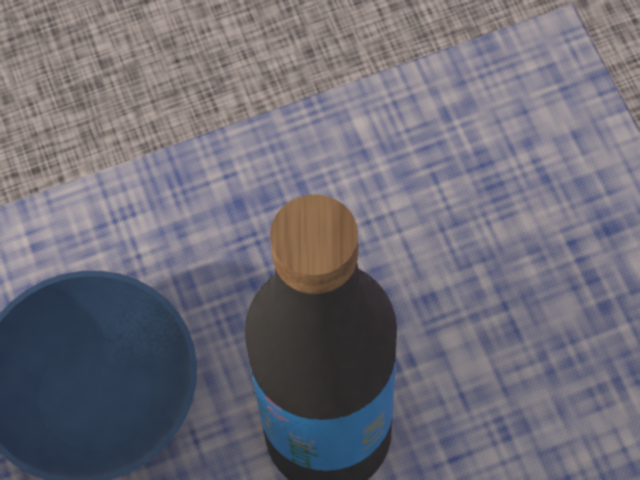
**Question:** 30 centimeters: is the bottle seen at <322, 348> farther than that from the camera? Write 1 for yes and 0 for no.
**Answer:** 1

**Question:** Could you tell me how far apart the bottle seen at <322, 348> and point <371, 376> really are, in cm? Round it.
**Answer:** Looks like 3 centimeters.

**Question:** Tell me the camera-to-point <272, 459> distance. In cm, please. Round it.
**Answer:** 75 centimeters from the camera.

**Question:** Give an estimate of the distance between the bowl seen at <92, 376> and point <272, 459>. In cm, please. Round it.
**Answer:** roughly 10 centimeters

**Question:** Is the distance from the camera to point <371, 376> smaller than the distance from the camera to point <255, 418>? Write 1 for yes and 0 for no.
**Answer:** 1

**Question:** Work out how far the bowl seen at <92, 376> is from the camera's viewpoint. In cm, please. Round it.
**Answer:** That's 77 centimeters.

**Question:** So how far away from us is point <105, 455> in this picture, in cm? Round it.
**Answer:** 75 centimeters, roughly.

